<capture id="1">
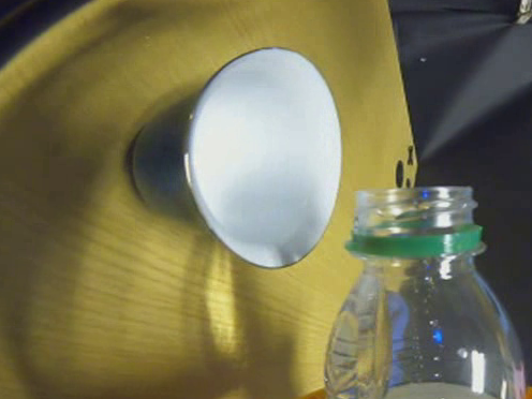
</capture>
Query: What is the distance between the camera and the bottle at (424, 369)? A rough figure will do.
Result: Roughly 3 inches.
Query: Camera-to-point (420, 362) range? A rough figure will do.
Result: Roughly 3 inches.
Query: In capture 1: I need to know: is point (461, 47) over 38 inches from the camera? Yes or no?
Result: No.
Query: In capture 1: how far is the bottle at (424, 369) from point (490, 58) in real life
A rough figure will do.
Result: Just about 27 inches.
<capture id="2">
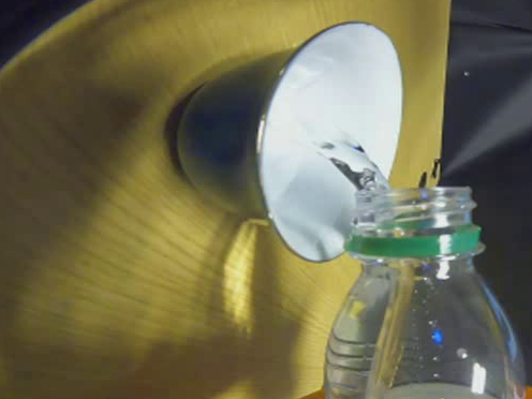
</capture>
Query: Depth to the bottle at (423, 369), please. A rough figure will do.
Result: Estimated at 3 inches.
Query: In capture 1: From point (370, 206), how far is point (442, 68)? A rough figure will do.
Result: Looks like 25 inches.
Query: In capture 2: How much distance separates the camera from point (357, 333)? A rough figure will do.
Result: Estimated at 3 inches.
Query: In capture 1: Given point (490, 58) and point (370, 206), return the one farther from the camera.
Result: The farther one is point (490, 58).
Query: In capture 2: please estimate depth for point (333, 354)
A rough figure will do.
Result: About 4 inches.
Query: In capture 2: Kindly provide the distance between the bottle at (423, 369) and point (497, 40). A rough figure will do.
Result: Estimated: 25 inches.
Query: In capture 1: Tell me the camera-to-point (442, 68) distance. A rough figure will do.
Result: Roughly 22 inches from the viewpoint.
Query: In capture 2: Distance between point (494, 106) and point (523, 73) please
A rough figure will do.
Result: It's about 4 inches.
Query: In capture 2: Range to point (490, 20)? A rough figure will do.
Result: Depth: 17 inches.
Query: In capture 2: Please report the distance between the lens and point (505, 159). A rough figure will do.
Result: The camera is 21 inches from point (505, 159).
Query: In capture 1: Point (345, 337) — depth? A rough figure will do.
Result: Roughly 3 inches from the viewpoint.
